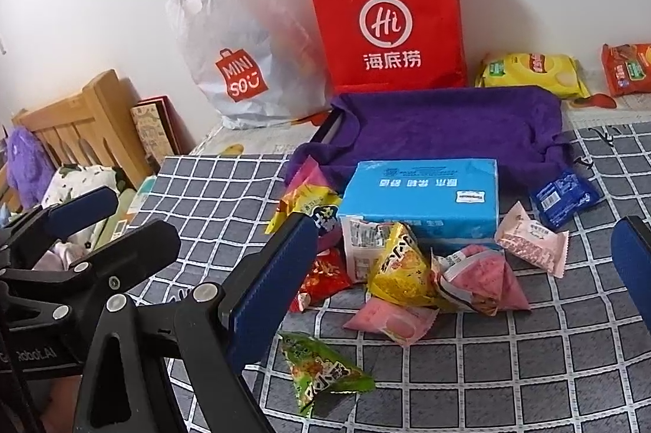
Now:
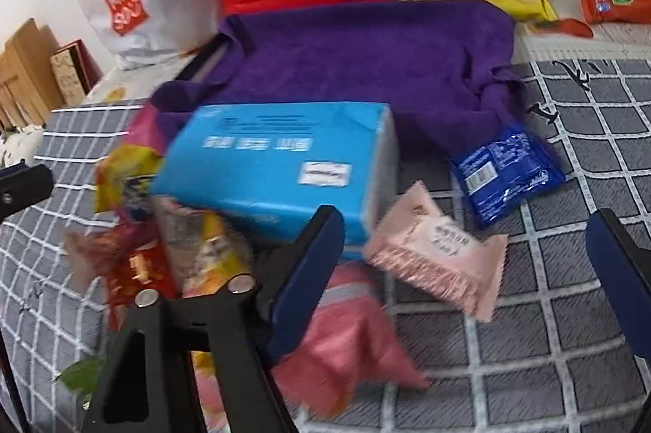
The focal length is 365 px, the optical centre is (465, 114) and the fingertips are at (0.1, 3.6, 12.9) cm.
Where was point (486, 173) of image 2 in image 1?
[553, 198]
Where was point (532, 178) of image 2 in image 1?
[581, 198]
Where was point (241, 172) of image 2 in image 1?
[413, 199]
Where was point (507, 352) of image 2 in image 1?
[573, 292]
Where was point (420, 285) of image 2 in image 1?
[524, 256]
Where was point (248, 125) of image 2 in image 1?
[407, 172]
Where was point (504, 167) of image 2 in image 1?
[564, 193]
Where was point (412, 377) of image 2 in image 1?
[525, 304]
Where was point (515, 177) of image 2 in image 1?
[571, 199]
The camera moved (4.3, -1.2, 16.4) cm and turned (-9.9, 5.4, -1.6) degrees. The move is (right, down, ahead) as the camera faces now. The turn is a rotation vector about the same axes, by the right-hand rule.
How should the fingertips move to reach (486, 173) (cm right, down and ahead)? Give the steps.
Match in image 1: (553, 198)
Lens distortion: too large to triangulate
Estimated depth: about 22.8 cm
Right of the camera = (x - centre x) * depth / focal length = (486 - 465) * 22.8 / 365 = 1.3 cm
Down from the camera = (y - centre y) * depth / focal length = (173 - 114) * 22.8 / 365 = 3.7 cm
From the fingertips = (right, down, depth) - fingertips = (1.3, 3.7, 22.8) - (0.1, 3.6, 12.9) = (1.2, 0.1, 9.9) cm
Between the fingers? no
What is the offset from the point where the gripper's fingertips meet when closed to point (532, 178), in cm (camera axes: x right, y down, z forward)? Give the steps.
Match in image 1: (581, 198)
Lens distortion: too large to triangulate
Estimated depth: about 21.7 cm
Right of the camera: about 4.1 cm
Down from the camera: about 3.9 cm
From the fingertips = (right, down, depth) - fingertips = (4.1, 3.9, 21.7) - (0.1, 3.6, 12.9) = (4.0, 0.3, 8.8) cm
Between the fingers? no
